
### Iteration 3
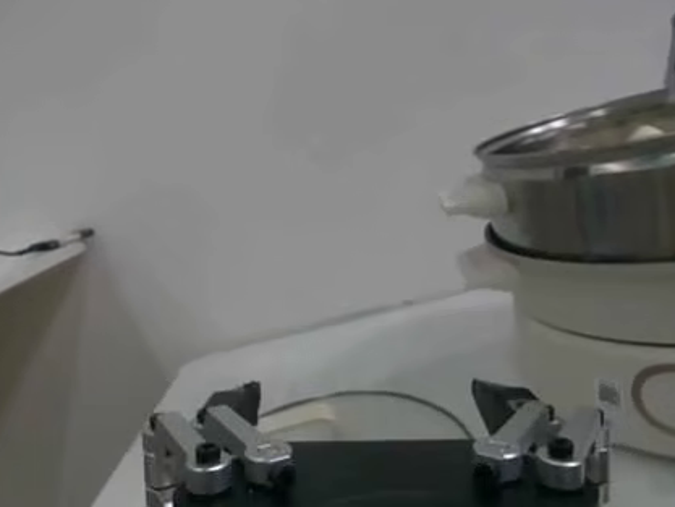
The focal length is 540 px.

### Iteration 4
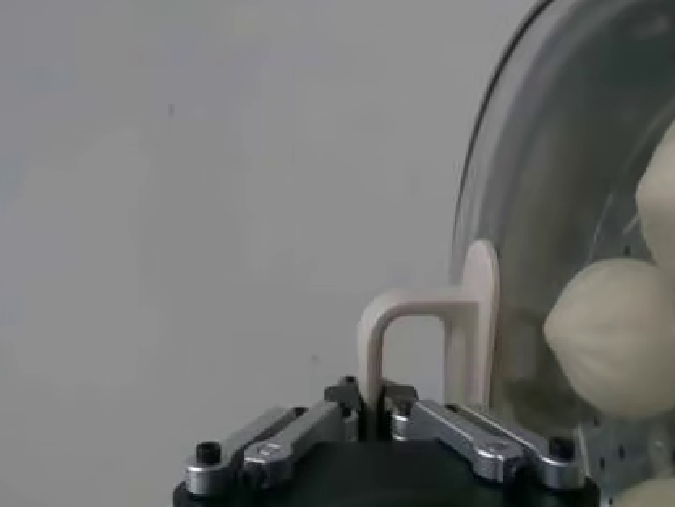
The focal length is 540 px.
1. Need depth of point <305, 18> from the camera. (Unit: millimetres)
467 millimeters
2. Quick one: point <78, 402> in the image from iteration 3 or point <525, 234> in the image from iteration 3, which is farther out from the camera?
point <78, 402> in the image from iteration 3
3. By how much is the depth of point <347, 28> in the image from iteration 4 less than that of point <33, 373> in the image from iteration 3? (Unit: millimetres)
351 millimeters
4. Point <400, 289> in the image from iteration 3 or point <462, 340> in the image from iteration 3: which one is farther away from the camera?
point <400, 289> in the image from iteration 3
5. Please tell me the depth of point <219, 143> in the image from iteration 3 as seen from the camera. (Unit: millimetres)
726 millimeters
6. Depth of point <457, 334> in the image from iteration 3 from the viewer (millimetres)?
636 millimeters
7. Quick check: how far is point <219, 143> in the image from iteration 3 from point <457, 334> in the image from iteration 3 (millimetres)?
399 millimeters
